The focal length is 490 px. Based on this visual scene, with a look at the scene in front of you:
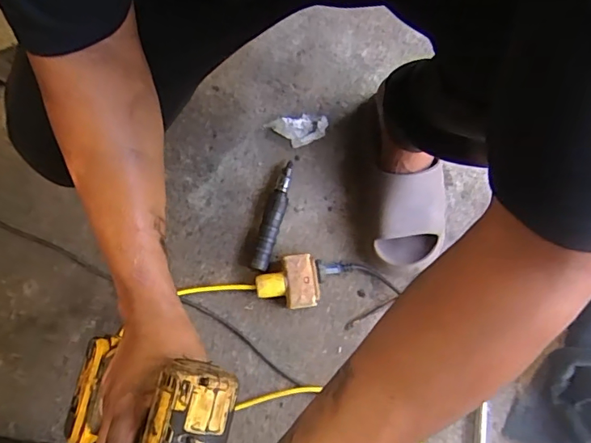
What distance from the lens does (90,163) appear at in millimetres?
391

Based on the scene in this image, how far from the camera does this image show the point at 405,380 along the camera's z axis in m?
0.29

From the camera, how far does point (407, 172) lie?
2.291 feet

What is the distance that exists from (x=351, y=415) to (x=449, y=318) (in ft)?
0.28

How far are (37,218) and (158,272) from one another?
16.79 inches

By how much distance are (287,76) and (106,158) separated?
481 mm

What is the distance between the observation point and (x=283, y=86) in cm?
80.9

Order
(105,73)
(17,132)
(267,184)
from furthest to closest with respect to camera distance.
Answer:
(267,184) → (17,132) → (105,73)

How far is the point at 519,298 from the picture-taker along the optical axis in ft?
0.87

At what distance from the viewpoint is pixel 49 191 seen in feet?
2.42

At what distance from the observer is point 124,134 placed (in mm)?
397

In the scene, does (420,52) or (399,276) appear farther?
(420,52)

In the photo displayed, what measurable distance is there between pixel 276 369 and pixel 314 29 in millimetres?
551

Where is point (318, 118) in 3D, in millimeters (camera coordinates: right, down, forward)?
(36, -165, 789)

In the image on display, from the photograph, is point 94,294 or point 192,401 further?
point 94,294

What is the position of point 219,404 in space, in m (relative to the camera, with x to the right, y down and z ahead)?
(-0.053, 0.127, 0.340)

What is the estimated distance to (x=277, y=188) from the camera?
2.439ft

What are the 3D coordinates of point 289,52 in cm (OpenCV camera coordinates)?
(-1.0, -28.0, 81.9)

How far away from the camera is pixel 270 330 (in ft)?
2.39

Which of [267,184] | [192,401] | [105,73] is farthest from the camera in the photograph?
[267,184]

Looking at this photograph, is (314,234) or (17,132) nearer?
(17,132)

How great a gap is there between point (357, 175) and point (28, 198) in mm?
508

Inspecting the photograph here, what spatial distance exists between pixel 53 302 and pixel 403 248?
0.52 m
